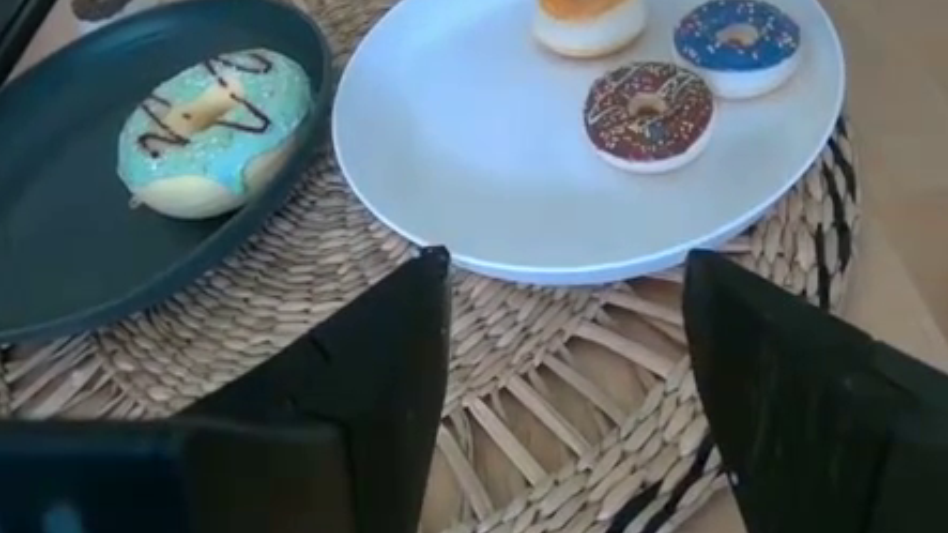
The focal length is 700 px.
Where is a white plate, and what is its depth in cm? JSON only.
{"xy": [478, 174], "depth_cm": 26.9}
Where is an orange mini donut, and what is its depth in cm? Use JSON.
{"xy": [591, 13], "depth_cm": 29.3}
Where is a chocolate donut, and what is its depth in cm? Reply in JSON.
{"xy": [649, 101], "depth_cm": 26.1}
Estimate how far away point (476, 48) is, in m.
0.320
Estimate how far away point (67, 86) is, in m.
0.340
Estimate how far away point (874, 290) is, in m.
0.218
